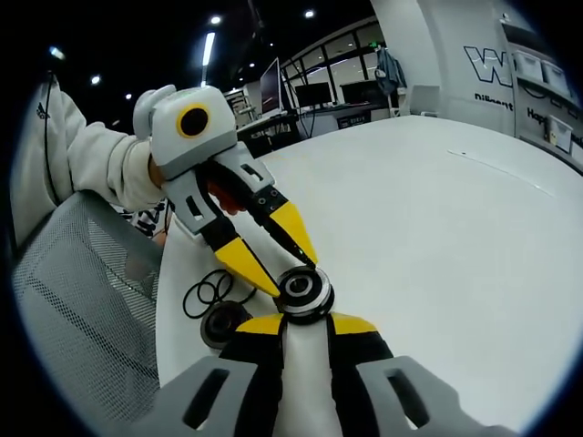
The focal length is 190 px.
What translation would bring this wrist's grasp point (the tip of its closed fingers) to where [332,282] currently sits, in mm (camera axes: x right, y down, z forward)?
(21, -16, 18)

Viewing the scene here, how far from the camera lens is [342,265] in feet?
0.506

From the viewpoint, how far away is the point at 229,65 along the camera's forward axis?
711 millimetres

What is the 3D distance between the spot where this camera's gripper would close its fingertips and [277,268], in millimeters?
56

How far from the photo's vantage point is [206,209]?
0.421 feet

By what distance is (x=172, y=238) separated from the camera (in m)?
0.281

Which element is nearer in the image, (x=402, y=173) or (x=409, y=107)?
(x=402, y=173)

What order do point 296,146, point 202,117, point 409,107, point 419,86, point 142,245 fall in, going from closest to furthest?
1. point 202,117
2. point 142,245
3. point 296,146
4. point 419,86
5. point 409,107

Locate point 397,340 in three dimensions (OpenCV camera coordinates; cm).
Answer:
(5.9, 7.1, 9.1)

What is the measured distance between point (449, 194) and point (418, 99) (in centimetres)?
227.9

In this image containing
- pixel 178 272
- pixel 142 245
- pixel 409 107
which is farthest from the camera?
pixel 409 107

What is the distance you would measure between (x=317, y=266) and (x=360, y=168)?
0.216m

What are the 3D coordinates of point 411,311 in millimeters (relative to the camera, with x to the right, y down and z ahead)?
(73, 58, 103)

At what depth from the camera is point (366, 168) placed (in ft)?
0.994

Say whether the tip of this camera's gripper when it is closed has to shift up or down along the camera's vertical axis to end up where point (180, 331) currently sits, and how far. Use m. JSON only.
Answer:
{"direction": "down", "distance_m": 0.035}

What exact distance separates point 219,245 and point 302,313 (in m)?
0.070

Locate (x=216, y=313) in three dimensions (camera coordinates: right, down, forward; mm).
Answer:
(-60, 65, 119)

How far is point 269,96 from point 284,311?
0.893 m

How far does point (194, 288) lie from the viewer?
17.3 centimetres

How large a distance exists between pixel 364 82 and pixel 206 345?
362.6cm

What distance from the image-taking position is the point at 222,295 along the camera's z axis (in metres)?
0.156

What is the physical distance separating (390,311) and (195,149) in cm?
18.3

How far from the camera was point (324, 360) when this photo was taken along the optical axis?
94 millimetres

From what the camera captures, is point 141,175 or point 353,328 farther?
point 141,175

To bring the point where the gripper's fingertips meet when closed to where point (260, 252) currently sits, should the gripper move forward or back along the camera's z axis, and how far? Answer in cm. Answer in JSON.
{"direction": "forward", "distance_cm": 6.9}

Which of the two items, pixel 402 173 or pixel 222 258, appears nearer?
pixel 222 258

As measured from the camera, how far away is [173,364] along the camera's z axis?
0.100 meters
